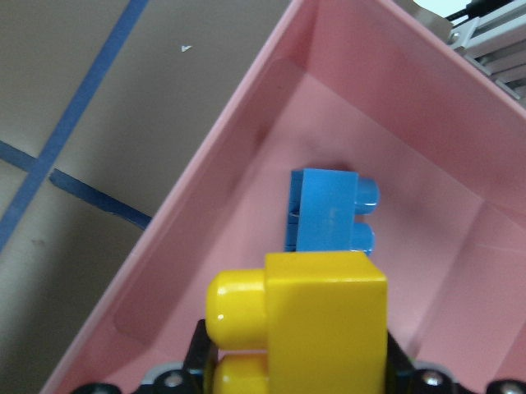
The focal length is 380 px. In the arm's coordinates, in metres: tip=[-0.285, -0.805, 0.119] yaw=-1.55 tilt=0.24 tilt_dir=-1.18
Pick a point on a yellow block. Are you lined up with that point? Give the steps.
Yellow block: at (316, 325)
Going straight down, the gripper lands at: (294, 335)
Gap right in the image ≈ -0.006 m, after correcting for the viewing angle (in raw pixels, the point is right of the landing spot)
Gap up in the image ≈ 0.019 m
Image right, in the arm's axes = (cos(yaw), sin(yaw)) = (cos(-1.55), sin(-1.55)) = (0.021, -1.000)
Image up, in the arm's axes = (-sin(yaw), cos(yaw)) = (1.000, 0.021)
Move = gap right × image right + gap up × image up = -0.006 × (0.021, -1.000) + 0.019 × (1.000, 0.021) = (0.019, 0.006) m
Target = tip + move = (-0.285, -0.805) + (0.019, 0.006) = (-0.266, -0.799) m
Length of the move = √(0.019² + 0.006²) = 0.01992 m
Lined up (within 0.02 m)? 0.01992 < 0.02, so yes
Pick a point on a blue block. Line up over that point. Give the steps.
Blue block: at (329, 208)
Going straight down, the gripper lands at: (294, 335)
Gap right in the image ≈ 0.049 m
Gap up in the image ≈ 0.048 m
Image right, in the arm's axes = (cos(yaw), sin(yaw)) = (cos(-1.55), sin(-1.55)) = (0.021, -1.000)
Image up, in the arm's axes = (-sin(yaw), cos(yaw)) = (1.000, 0.021)
Move = gap right × image right + gap up × image up = 0.049 × (0.021, -1.000) + 0.048 × (1.000, 0.021) = (0.049, -0.048) m
Target = tip + move = (-0.285, -0.805) + (0.049, -0.048) = (-0.236, -0.853) m
Length of the move = √(0.049² + (-0.048)²) = 0.069 m
Already lined up (within 0.02 m)? 0.069 ≥ 0.02, so no
